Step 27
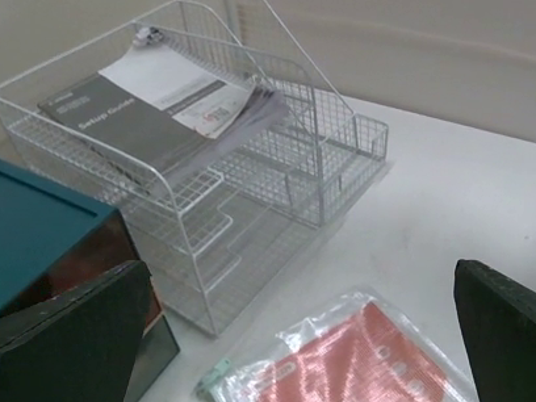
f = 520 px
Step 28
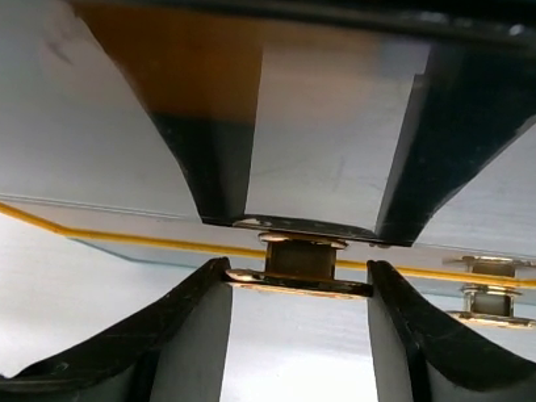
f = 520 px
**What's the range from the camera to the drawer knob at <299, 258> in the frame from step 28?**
Around 13.8 cm.

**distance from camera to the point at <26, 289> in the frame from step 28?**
Approximately 25.8 cm.

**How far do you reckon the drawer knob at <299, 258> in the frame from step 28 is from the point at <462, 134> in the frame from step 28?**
The distance is about 7.3 cm.

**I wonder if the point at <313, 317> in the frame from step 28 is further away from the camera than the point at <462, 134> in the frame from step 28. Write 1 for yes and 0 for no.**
1

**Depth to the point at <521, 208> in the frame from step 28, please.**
Roughly 9.4 cm from the viewpoint.

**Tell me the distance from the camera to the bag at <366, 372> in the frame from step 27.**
Close to 55.6 cm.

